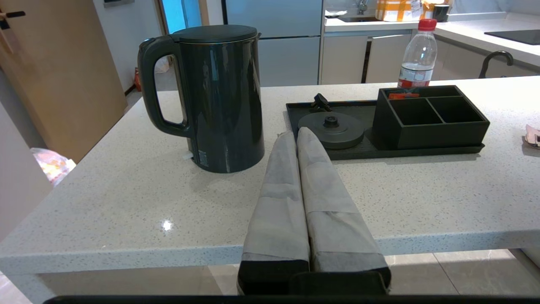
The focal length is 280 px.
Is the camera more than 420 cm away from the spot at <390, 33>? no
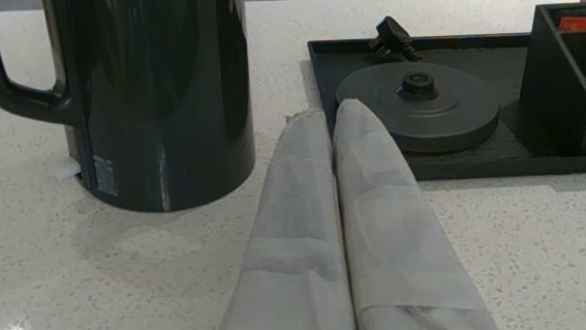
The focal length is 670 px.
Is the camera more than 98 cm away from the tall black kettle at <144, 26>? no
